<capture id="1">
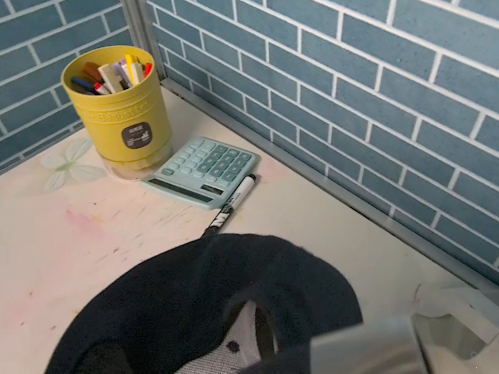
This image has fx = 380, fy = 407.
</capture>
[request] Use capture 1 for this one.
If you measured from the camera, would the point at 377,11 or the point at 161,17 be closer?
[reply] The point at 377,11 is closer.
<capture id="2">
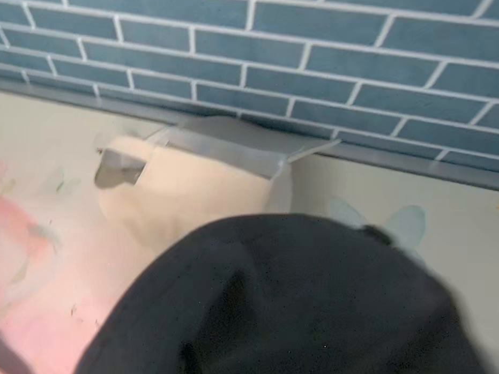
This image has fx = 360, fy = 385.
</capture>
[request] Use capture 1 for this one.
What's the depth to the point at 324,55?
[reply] I'd estimate 0.477m.
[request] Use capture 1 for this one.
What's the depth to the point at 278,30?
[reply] Approximately 0.512m.
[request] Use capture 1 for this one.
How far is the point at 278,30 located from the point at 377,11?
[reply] Just about 0.161m.
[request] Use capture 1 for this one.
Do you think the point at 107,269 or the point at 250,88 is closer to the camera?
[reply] The point at 107,269, I think.
